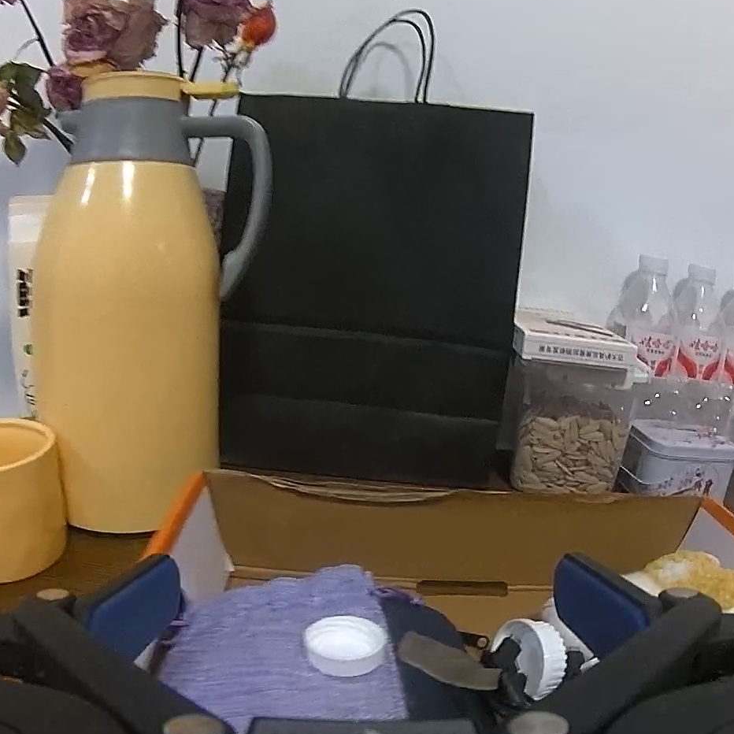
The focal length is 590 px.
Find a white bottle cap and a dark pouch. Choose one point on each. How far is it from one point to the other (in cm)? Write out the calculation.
White bottle cap: pixel (343, 645), depth ≈ 20.5 cm
Dark pouch: pixel (435, 666), depth ≈ 22.0 cm
Offset across the image ≈ 4.0 cm
Depth offset = 22.0 - 20.5 = 1.5 cm
Total distance = sqrt(offset across the image^2 + depth offset^2) = sqrt(4.0^2 + 1.5^2) = 4.3 cm
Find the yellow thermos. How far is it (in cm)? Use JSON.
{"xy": [128, 328], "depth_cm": 34.7}
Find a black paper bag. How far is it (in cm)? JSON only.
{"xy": [379, 280], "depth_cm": 48.0}
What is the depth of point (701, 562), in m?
0.28
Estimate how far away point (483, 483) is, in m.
0.51
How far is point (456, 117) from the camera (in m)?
0.43
